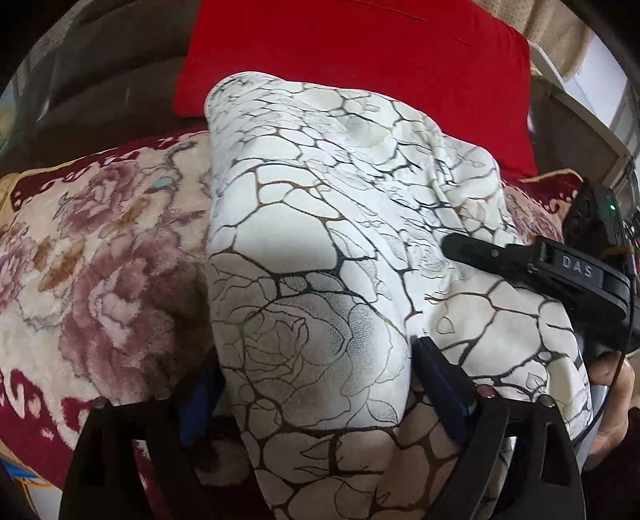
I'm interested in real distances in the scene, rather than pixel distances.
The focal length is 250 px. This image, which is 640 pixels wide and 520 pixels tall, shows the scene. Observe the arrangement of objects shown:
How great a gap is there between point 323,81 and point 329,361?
470 millimetres

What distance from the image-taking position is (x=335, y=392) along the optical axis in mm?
79

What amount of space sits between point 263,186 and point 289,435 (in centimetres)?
9.8

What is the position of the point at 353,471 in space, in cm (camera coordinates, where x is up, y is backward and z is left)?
(-7.5, -7.1, -1.3)

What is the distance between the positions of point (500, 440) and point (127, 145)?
1.676ft

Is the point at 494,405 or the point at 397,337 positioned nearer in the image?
the point at 494,405

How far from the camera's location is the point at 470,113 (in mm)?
410

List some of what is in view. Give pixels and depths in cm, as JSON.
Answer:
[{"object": "white patterned garment", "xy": [320, 248], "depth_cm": 9.0}]

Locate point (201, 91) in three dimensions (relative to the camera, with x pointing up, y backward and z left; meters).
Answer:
(0.323, -0.305, 0.208)

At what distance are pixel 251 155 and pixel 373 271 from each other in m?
0.08

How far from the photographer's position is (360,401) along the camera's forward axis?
79 mm

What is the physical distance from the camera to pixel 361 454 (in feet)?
0.24

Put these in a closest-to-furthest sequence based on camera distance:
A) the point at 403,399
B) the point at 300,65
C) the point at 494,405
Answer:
the point at 494,405 < the point at 403,399 < the point at 300,65

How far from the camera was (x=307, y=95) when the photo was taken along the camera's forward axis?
0.16m

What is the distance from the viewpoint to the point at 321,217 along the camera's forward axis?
9.6 cm

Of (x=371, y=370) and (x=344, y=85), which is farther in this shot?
(x=344, y=85)

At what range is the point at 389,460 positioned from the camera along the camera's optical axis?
7.6 centimetres

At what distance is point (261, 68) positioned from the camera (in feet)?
1.04
